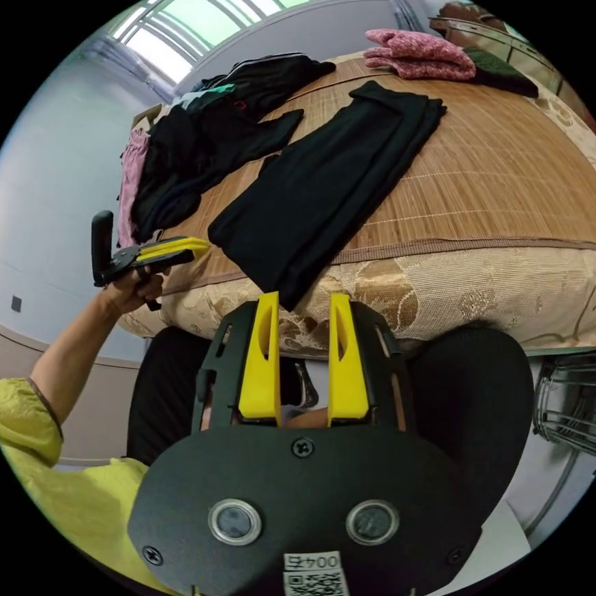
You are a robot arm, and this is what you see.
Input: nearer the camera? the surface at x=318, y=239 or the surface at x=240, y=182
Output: the surface at x=318, y=239
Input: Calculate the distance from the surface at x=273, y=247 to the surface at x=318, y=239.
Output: about 2.3 in
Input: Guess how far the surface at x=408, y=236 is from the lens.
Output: about 7.3 in
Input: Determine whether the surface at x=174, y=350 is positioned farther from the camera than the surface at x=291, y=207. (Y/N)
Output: Y
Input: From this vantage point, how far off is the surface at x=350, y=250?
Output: about 8.5 in
